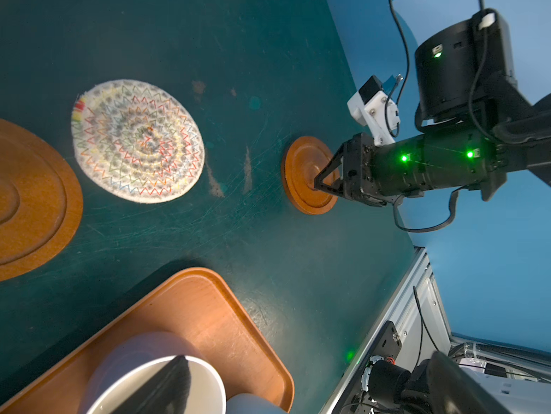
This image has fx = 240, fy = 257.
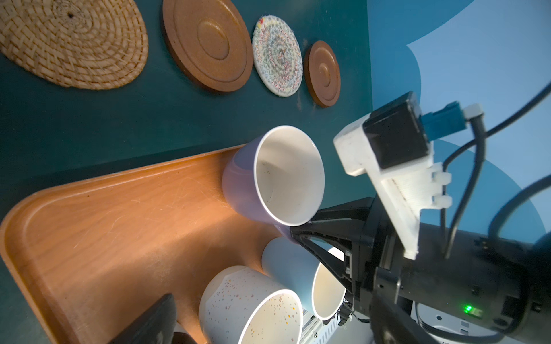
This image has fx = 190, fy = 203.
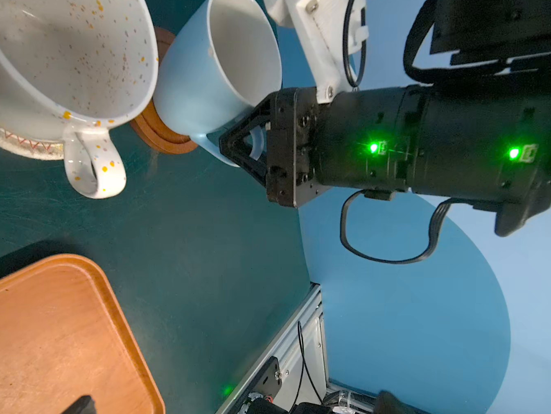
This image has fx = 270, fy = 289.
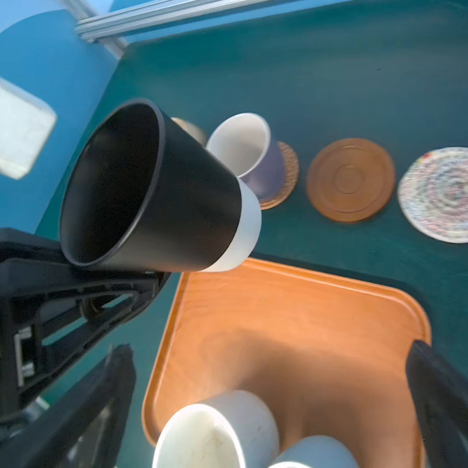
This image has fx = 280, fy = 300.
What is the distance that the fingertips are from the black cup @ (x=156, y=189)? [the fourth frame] Estimated at 0.080 meters.
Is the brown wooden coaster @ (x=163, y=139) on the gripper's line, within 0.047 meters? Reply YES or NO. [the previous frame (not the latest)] NO.
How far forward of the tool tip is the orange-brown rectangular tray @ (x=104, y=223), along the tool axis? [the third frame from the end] Close to 0.080 meters.
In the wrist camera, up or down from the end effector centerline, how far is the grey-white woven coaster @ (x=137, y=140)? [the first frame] 0.054 meters up in the tool frame.
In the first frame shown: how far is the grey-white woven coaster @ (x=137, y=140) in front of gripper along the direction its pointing Estimated 0.168 meters.
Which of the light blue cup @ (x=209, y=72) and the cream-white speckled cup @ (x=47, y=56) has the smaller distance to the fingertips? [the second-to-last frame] The light blue cup — that one's closer.
